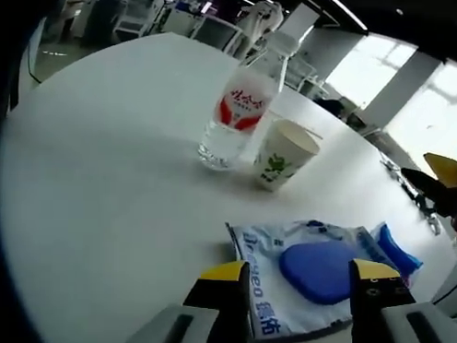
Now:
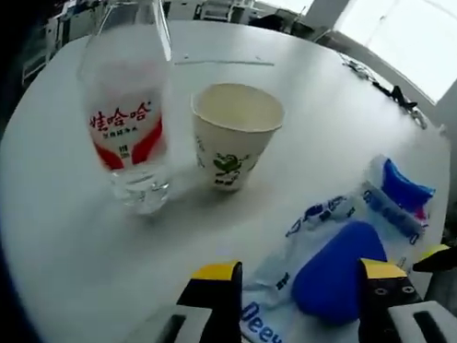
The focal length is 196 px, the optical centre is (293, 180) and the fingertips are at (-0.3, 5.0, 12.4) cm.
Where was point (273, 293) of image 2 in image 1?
[269, 244]
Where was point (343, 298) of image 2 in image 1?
[319, 284]
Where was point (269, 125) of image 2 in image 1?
[311, 150]
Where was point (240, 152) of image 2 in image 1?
[288, 159]
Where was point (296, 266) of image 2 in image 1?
[290, 242]
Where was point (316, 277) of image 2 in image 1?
[302, 257]
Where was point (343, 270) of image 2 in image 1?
[322, 263]
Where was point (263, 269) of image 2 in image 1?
[269, 226]
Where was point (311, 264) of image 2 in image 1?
[301, 246]
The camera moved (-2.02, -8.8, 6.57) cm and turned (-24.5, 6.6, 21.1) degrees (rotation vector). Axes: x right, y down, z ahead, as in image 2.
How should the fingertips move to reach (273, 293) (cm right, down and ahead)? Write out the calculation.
In image 1: (269, 244)
Lens distortion: too large to triangulate
Depth by eye ≈ 12.0 cm
Right of the camera ≈ -1.4 cm
Down from the camera ≈ 7.9 cm
Offset = (right, down, depth) - fingertips = (-1.4, 7.9, 12.0) - (-0.3, 5.0, 12.4) = (-1.1, 2.9, -0.4) cm
Is that point where the fingertips would close? no
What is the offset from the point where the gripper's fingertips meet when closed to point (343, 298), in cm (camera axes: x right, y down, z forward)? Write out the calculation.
In image 1: (319, 284)
Lens distortion: too large to triangulate
Depth by eye ≈ 13.4 cm
Right of the camera ≈ 4.0 cm
Down from the camera ≈ 9.5 cm
Offset = (right, down, depth) - fingertips = (4.0, 9.5, 13.4) - (-0.3, 5.0, 12.4) = (4.3, 4.5, 1.0) cm
Is that point where the fingertips would close? no
